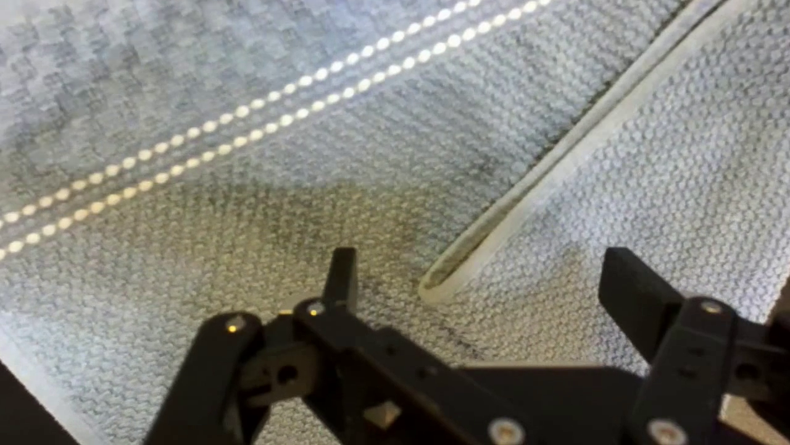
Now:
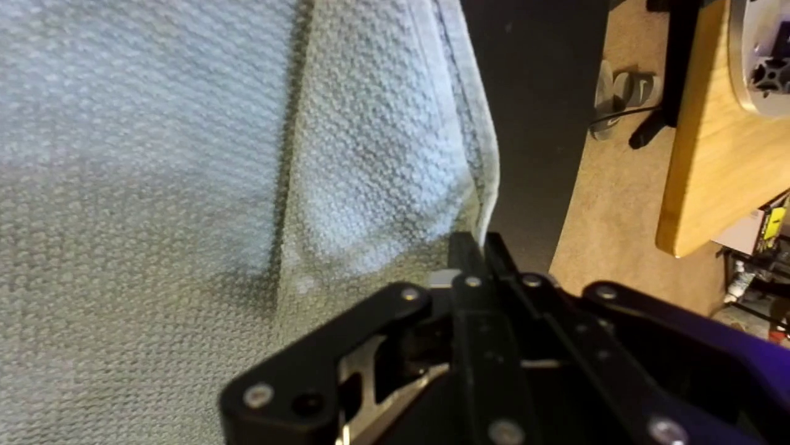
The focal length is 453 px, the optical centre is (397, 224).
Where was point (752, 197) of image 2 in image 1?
out of view
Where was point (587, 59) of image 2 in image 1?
out of view
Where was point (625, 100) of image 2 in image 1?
out of view
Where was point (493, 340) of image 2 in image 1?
on the gripper
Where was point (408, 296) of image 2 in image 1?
on the gripper
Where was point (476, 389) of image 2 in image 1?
on the gripper
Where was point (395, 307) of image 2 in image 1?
on the gripper
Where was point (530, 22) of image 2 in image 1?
out of view
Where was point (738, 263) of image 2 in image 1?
out of view
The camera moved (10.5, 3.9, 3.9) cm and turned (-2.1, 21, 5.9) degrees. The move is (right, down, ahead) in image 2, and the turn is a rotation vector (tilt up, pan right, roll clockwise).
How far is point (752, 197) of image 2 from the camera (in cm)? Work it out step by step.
In image 1: out of view, so can't triangulate
Depth by eye ≈ 45.7 cm
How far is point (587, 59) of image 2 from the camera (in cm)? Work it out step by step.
In image 1: out of view, so can't triangulate
Depth by eye ≈ 29.1 cm
